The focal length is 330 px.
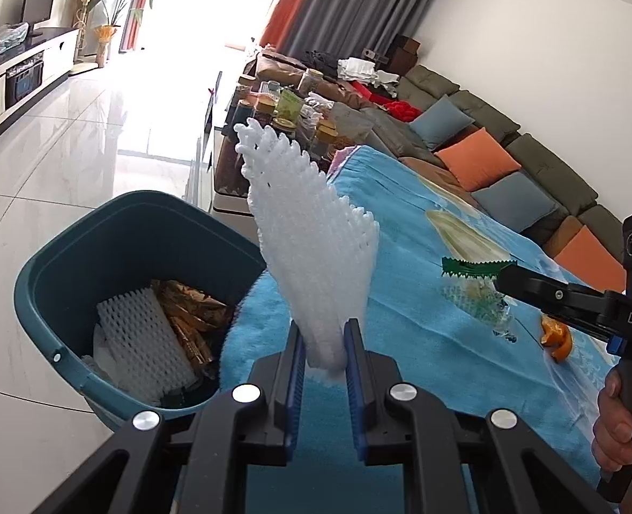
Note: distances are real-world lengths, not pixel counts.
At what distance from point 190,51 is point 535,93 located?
3416 millimetres

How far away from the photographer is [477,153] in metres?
1.79

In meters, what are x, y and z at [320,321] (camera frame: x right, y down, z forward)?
(0.001, 0.022, 0.110)

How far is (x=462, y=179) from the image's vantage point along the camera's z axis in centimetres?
179.6

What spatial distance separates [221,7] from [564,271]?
4.15 m

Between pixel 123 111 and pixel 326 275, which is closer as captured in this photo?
pixel 326 275

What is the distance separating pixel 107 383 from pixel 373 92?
2.86m

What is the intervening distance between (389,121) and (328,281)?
224.4 centimetres

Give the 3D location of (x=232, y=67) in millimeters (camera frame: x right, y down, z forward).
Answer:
(-894, -1996, 3014)

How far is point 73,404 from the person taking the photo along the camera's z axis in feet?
1.91

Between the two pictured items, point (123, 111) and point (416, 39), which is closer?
point (123, 111)

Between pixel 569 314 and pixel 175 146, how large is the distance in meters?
1.86

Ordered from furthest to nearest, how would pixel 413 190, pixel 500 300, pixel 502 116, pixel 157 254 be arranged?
pixel 502 116 → pixel 413 190 → pixel 157 254 → pixel 500 300

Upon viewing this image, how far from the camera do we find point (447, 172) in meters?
1.84

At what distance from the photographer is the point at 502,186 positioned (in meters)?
1.61

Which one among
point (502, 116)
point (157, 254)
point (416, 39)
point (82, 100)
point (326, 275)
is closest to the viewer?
point (326, 275)

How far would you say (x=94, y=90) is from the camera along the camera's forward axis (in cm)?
174.1

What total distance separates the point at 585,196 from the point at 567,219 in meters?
0.22

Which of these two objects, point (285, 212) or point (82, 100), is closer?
point (285, 212)

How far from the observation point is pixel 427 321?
236 millimetres

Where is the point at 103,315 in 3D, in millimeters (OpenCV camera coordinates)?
(-209, 59, 273)

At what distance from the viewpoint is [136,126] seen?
163.0cm

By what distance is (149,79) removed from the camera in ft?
7.20
